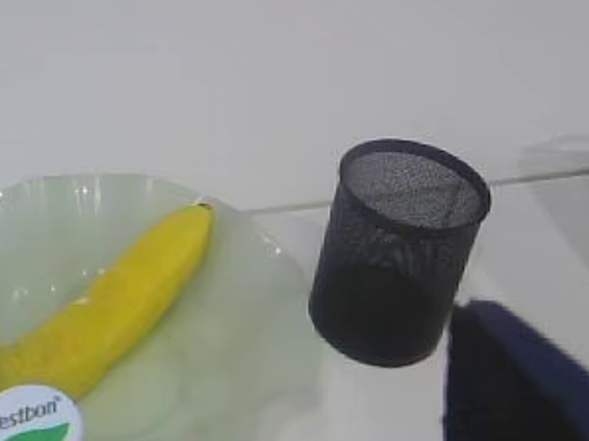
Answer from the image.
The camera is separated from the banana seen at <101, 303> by fifty-two centimetres.
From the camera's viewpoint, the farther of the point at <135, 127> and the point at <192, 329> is the point at <135, 127>.
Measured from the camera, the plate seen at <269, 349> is fifty-four centimetres away.
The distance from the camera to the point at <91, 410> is fifty-one centimetres.
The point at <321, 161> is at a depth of seventy-three centimetres.
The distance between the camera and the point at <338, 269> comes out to fifty-six centimetres.
